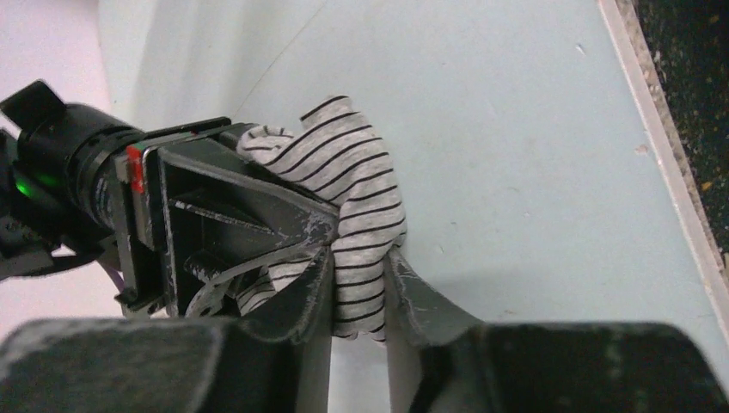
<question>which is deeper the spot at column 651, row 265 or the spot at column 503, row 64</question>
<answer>The spot at column 503, row 64</answer>
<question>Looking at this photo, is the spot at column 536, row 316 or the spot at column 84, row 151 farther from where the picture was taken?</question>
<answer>The spot at column 84, row 151</answer>
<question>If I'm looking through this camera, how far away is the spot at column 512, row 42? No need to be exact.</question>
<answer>11 cm</answer>
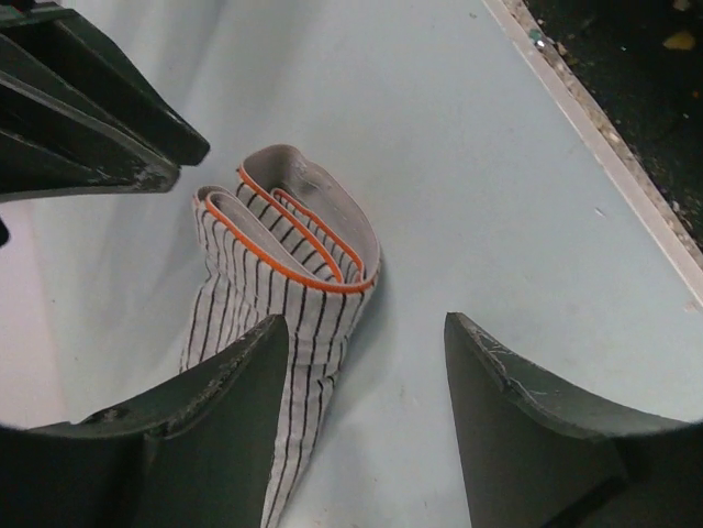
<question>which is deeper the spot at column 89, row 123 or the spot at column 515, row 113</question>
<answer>The spot at column 89, row 123</answer>
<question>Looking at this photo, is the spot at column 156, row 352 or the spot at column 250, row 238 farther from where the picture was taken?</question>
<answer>The spot at column 156, row 352</answer>
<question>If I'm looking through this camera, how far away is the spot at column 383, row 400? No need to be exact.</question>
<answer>18 cm</answer>
